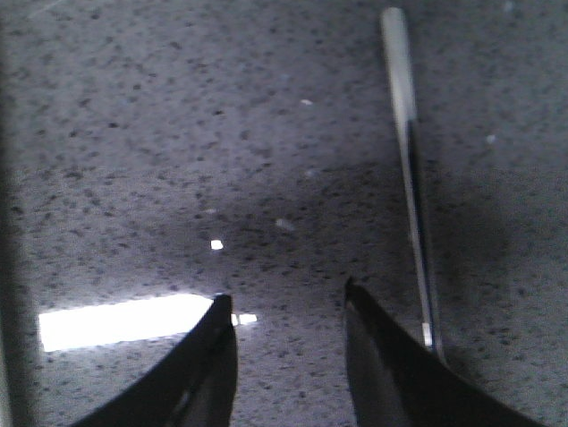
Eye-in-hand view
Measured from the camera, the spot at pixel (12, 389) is 17.7cm away.
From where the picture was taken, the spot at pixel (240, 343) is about 17.8cm away.
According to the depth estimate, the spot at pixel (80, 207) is 17.4cm from the camera.
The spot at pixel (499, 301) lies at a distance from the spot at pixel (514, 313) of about 0.8cm.
